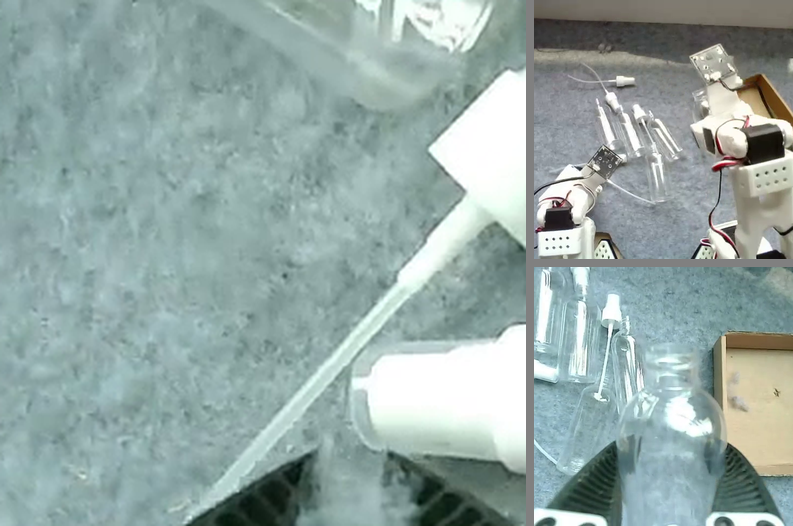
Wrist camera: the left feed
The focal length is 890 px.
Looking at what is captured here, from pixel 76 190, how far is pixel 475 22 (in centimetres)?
8.8

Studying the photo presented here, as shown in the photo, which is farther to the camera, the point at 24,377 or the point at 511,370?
the point at 24,377

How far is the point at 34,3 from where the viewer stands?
0.20 metres

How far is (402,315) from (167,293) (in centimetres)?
5.0

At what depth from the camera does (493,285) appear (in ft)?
0.47

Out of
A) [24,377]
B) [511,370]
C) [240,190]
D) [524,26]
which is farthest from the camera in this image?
[24,377]

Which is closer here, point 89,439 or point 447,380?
point 447,380

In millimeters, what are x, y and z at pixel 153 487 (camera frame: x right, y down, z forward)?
(-21, 44, 174)

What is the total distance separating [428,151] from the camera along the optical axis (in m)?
0.15

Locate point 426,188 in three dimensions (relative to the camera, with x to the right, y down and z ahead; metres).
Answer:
(0.028, -0.013, 0.151)

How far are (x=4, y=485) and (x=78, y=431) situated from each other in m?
0.02

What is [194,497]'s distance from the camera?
169 millimetres

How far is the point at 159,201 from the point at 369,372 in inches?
2.35

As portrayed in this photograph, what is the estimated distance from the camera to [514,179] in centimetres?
12.5

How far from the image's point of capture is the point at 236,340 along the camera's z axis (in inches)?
6.60

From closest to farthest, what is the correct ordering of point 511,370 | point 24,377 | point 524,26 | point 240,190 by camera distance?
point 511,370
point 524,26
point 240,190
point 24,377

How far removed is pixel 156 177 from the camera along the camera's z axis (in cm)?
18.0

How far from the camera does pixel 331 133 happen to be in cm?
16.1

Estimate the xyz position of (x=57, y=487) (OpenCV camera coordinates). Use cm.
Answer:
(-4.2, 4.6, 18.7)

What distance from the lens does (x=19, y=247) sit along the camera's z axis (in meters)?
0.20

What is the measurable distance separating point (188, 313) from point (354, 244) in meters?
0.04

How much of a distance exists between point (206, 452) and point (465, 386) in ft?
0.20

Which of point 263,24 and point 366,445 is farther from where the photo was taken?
point 263,24
